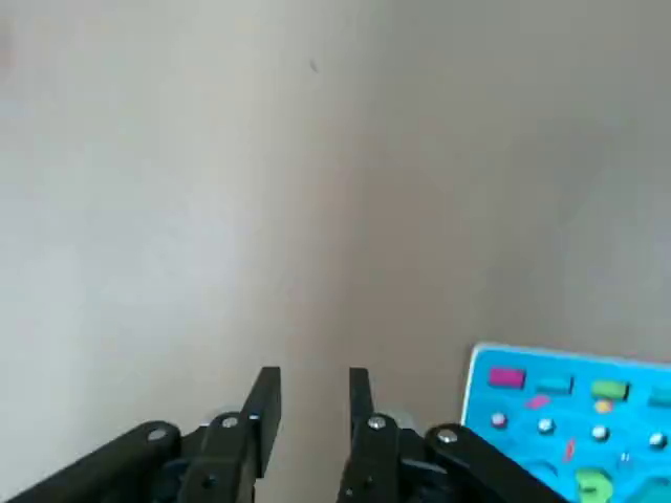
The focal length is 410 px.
What's the distance from my viewpoint to pixel 304,475?
Options: 17.5 inches | 25.7 inches | 37.5 inches | 12.0 inches
-> 12.0 inches
What depth does the camera see pixel 315,214 at?
Options: 17.7 inches | 28.7 inches | 6.8 inches | 11.0 inches
-> 11.0 inches
What's the distance from my viewpoint to pixel 535,58?
Options: 4.6 inches | 10.1 inches
-> 10.1 inches
I'd like the distance from the camera to pixel 72,112.
Options: 2.6 inches | 11.0 inches | 4.2 inches | 6.8 inches
-> 11.0 inches
Ranking pixel 518,86 and pixel 191,407 by distance from the camera, which comes out farther?
Options: pixel 191,407 | pixel 518,86
-> pixel 191,407
What distance is there between pixel 304,475 and pixel 315,214?
Options: 3.6 inches | 7.7 inches
-> 7.7 inches
If I drew a straight line from pixel 518,86 to pixel 204,80, how long would it be?
Options: 15.2 inches | 8.1 inches
-> 8.1 inches
Pixel 72,112 from pixel 535,58, distance?
Options: 39.9 inches | 6.8 inches | 12.2 inches | 22.1 inches
-> 12.2 inches
